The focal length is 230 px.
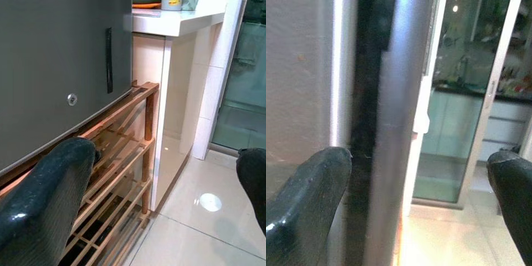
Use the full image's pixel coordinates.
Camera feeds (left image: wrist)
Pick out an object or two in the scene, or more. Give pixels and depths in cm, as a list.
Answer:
- rack (127, 127): 64.4 cm

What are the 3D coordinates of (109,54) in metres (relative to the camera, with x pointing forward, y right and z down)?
(0.410, -0.042, -0.143)

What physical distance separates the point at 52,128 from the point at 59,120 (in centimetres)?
1.7

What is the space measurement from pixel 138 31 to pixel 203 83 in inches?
21.19

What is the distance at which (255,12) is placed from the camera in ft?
3.238

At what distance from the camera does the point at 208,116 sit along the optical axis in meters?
1.095

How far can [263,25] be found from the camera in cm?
98.9

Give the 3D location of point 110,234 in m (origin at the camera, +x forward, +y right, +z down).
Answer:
(0.620, -0.061, 0.277)

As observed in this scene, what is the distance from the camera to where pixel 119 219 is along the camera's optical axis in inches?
28.16

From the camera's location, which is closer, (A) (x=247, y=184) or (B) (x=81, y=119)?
(A) (x=247, y=184)

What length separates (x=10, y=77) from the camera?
0.263 m

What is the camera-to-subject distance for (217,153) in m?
1.294

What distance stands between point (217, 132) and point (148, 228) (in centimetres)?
72.5

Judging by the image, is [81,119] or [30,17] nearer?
[30,17]

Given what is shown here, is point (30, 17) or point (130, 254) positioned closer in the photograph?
point (30, 17)

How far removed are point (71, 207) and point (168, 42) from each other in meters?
0.526

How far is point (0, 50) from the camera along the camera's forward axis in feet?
0.807

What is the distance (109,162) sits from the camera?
1.904 feet
